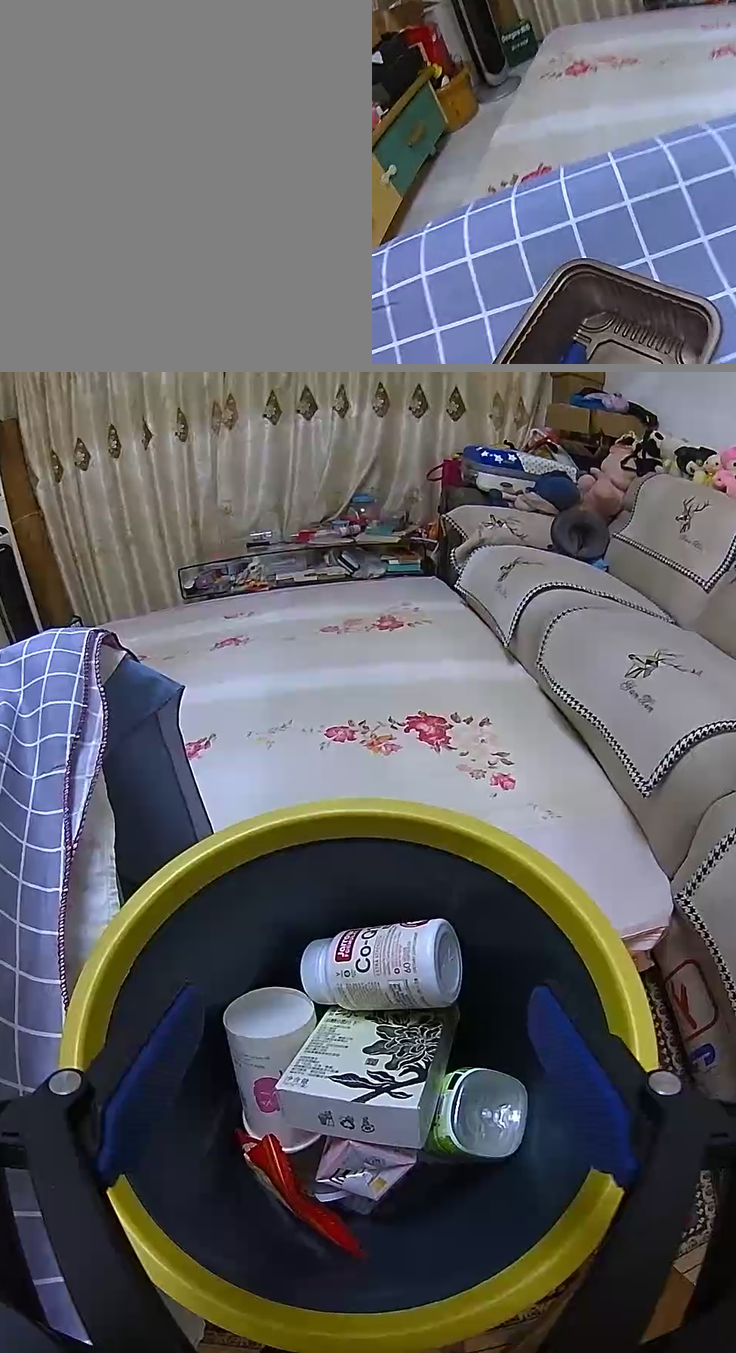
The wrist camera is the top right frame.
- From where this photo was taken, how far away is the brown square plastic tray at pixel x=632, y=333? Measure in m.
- 0.155 meters
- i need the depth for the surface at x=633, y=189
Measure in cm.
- 19.4 centimeters
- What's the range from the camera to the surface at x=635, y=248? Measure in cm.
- 17.9 centimeters
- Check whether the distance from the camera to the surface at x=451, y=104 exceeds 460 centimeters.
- no
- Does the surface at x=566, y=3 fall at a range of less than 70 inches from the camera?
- no
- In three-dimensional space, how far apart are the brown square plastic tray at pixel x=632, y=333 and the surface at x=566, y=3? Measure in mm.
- 2583 millimeters
